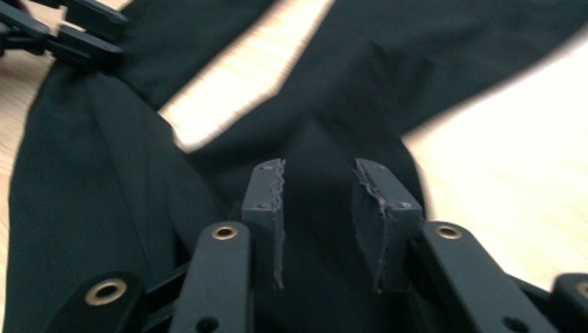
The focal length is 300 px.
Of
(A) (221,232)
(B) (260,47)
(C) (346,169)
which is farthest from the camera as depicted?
(B) (260,47)

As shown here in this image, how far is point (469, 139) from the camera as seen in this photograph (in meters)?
0.190

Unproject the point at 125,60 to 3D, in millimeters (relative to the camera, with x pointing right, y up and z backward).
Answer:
(-139, 88, -248)

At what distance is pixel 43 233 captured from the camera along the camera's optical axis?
0.587ft

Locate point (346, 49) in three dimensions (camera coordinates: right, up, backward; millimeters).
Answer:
(40, 90, -231)

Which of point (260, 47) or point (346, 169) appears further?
point (260, 47)

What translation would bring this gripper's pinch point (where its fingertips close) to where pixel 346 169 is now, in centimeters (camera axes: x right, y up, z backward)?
(2.2, 0.4, -6.8)

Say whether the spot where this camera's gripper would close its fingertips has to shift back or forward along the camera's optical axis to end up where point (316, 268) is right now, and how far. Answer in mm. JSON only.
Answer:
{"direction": "forward", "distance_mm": 45}

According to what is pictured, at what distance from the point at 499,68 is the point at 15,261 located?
0.337m

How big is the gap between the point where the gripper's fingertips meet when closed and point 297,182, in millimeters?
67

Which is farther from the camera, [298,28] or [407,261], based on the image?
[298,28]

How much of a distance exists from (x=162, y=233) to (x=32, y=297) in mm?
75

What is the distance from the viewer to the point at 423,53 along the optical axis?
225 mm

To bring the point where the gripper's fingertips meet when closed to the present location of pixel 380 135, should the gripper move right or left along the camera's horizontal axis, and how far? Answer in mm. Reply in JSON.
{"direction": "right", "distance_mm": 47}

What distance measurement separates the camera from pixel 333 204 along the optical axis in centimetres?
17.3

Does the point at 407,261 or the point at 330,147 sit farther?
the point at 330,147

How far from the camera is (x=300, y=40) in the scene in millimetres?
247

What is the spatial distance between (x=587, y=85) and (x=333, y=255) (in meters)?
0.210

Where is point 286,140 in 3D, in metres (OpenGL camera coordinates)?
(-0.005, 0.016, -0.196)

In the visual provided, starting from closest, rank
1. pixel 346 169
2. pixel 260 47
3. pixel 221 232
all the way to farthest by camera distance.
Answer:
1. pixel 221 232
2. pixel 346 169
3. pixel 260 47

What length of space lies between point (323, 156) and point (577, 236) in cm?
14.0

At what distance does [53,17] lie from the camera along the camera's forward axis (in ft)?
0.940

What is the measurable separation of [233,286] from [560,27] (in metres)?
0.302

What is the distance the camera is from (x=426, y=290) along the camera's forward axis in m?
0.064

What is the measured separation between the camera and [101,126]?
0.682 feet

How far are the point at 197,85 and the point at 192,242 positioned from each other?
0.124 meters

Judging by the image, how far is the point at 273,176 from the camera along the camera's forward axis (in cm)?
9.2
